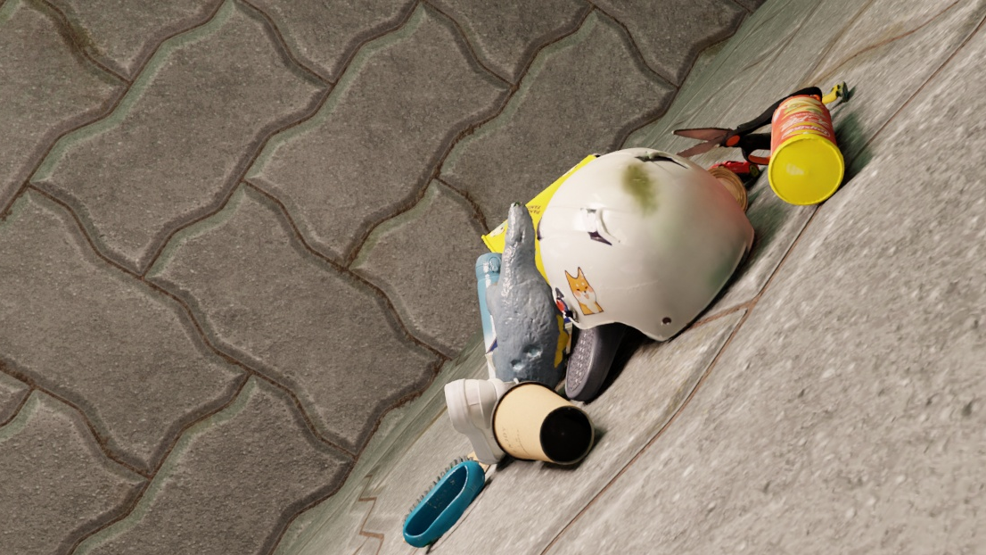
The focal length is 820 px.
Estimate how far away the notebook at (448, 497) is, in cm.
125.8
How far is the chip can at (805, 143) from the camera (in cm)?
88.9
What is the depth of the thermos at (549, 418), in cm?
89.6
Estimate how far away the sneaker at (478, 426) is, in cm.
106.1
